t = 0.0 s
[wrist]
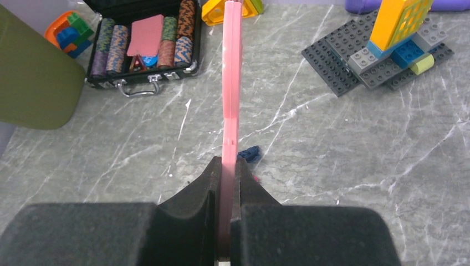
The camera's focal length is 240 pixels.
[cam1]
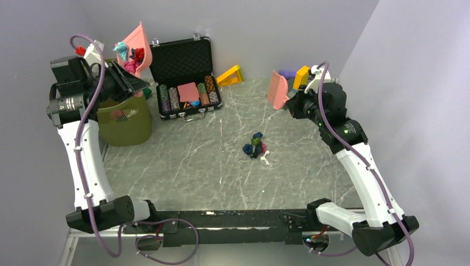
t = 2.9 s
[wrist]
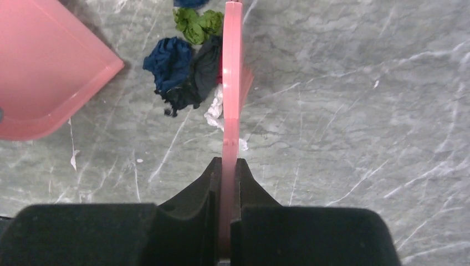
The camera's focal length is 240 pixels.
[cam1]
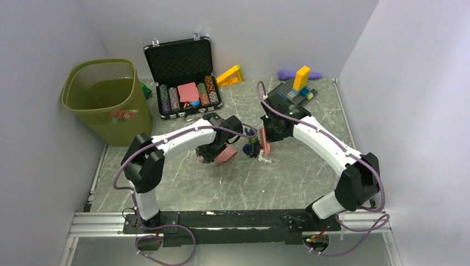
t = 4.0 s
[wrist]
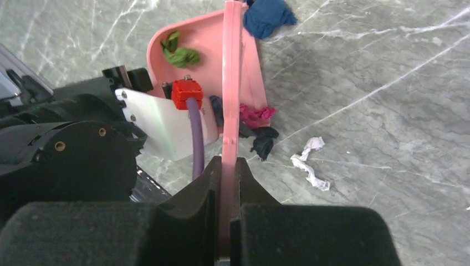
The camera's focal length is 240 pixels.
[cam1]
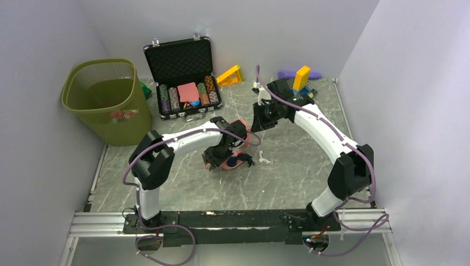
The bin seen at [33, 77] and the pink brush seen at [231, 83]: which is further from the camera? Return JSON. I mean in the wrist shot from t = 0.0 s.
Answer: {"value": "bin"}
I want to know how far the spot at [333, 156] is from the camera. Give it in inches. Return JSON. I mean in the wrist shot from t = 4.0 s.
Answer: {"value_in": 11.5}
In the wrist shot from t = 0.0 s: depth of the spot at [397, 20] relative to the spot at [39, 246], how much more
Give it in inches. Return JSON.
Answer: {"value_in": 11.7}
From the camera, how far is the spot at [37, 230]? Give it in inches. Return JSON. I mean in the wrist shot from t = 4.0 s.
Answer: {"value_in": 1.3}
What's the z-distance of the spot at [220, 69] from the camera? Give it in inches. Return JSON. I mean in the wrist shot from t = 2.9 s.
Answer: {"value_in": 9.7}
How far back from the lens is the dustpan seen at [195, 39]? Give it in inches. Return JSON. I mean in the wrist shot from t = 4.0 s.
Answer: {"value_in": 11.7}
